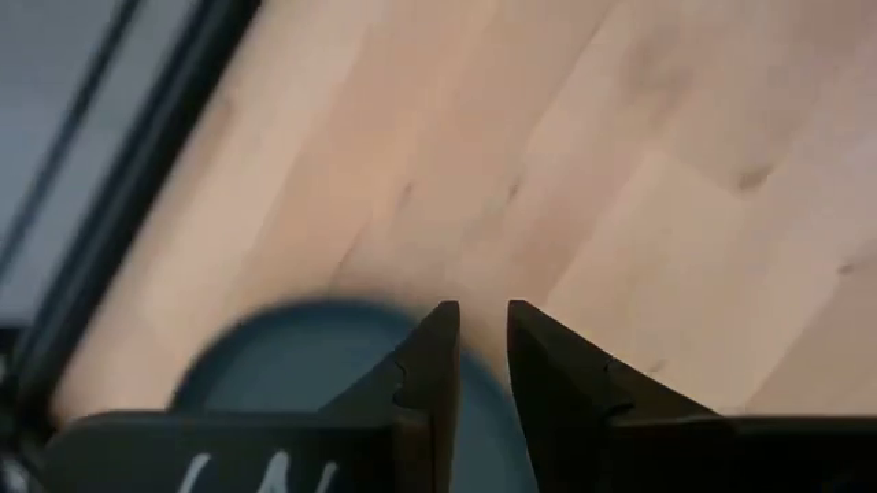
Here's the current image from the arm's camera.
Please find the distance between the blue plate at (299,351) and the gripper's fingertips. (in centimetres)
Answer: Roughly 15.1 cm.
